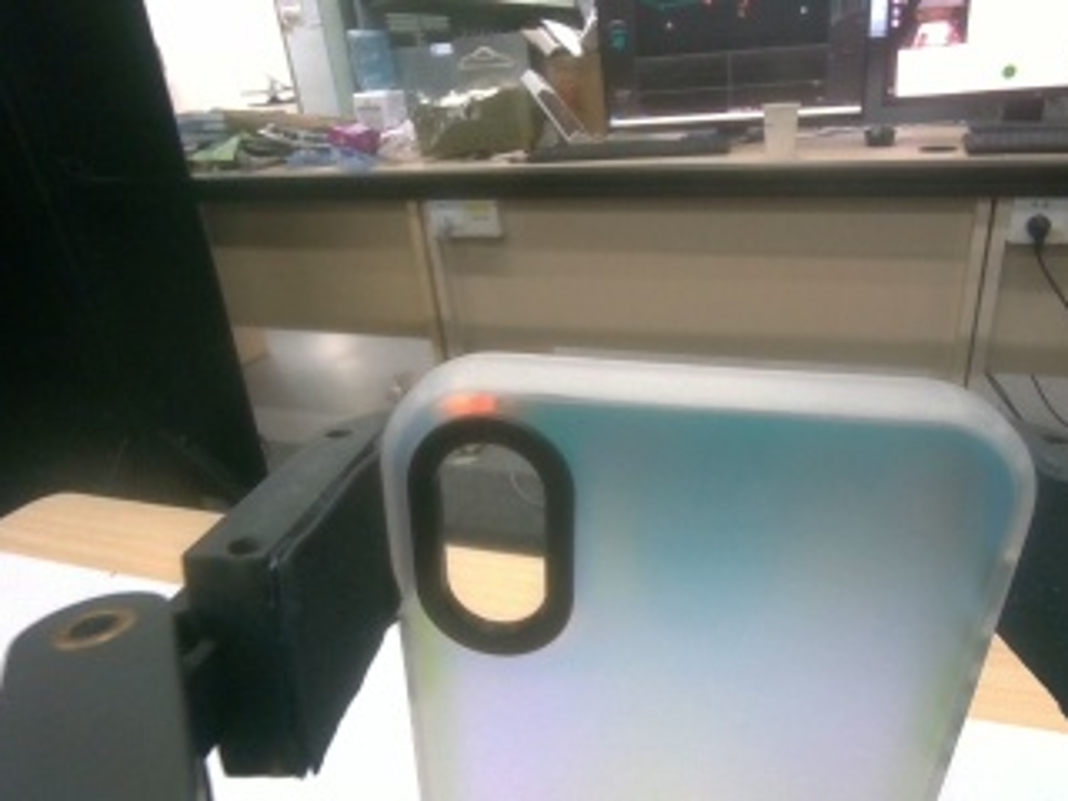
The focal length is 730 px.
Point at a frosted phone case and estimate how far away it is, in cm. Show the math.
Location: (742, 662)
Endpoints: (398, 577), (1009, 577)
Size in pixels = 1009 - 398 = 611 px
Actual size: about 6.8 cm
Distance = focal length * actual size / size in pixels = 730 * 6.8 / 611 = 8.1 cm
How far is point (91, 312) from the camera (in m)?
1.328
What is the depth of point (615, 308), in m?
1.650
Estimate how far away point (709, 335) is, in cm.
162.5
